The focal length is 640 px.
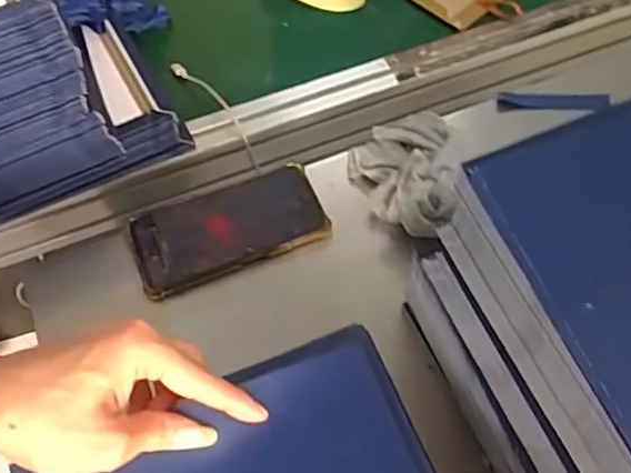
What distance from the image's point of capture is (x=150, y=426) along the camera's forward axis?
339mm

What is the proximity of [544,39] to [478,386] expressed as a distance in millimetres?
453

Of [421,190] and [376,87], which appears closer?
[421,190]

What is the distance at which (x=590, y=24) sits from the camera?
0.728 meters

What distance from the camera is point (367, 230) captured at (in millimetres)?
570

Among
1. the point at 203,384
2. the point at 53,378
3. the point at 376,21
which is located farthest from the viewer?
the point at 376,21

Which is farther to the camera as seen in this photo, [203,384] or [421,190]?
[421,190]

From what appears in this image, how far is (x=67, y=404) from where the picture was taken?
30.6 centimetres

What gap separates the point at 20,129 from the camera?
1.569 feet

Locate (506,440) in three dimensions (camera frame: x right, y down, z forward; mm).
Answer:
(125, 133, 418)

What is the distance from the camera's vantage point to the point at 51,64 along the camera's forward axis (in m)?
0.453

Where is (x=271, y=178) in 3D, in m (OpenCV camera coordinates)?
(-0.040, -0.053, 0.581)

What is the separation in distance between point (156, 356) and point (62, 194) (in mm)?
328

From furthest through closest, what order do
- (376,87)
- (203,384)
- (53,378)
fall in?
(376,87) → (203,384) → (53,378)

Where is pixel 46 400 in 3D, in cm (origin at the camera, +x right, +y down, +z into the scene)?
(-12.8, 7.8, 30.3)

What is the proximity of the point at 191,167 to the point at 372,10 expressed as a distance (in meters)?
0.286

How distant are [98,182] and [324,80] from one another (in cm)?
25.5

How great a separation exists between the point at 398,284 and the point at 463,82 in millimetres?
294

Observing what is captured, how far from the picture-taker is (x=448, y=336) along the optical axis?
0.460 m

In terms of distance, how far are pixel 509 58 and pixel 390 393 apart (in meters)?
0.470

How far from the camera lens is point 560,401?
0.371 m

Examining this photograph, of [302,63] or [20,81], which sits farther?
[302,63]

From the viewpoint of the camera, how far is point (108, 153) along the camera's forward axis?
0.536 metres
